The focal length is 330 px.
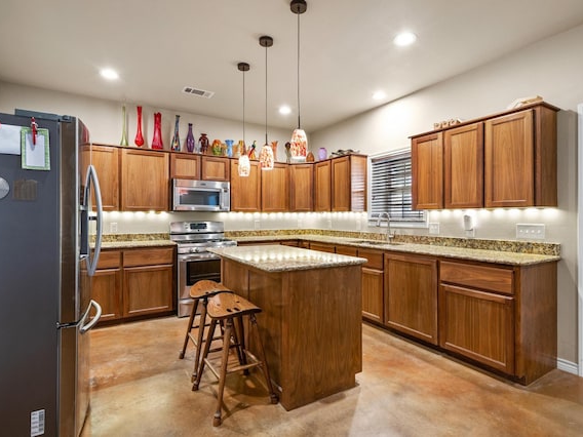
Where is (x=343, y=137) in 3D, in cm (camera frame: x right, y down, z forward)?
(85, -132, 541)

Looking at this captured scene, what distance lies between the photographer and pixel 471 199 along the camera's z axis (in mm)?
3080

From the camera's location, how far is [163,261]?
4.34 metres

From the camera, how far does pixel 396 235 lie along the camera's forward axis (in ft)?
14.2

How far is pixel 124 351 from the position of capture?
3.28 meters

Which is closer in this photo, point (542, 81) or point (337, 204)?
point (542, 81)

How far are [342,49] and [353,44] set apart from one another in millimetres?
132

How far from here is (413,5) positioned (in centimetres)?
243

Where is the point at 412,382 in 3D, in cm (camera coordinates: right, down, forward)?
(94, 127, 255)

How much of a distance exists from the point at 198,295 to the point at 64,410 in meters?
1.11

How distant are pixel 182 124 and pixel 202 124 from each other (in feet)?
1.03

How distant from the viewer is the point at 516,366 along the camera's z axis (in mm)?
2427

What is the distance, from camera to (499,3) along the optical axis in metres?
2.36

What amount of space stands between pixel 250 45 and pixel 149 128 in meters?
2.40

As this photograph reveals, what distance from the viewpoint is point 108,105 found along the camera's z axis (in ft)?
14.9

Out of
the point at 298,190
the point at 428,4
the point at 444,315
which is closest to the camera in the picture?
the point at 428,4

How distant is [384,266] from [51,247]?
9.75ft

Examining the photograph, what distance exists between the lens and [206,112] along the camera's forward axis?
509cm

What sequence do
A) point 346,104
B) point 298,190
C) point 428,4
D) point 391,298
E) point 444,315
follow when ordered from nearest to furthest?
point 428,4 → point 444,315 → point 391,298 → point 346,104 → point 298,190

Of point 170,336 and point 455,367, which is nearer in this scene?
point 455,367

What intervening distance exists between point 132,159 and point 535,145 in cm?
441

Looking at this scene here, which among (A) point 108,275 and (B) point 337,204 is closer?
(A) point 108,275

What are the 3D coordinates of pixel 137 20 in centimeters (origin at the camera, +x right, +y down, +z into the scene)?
(-122, -158, 270)
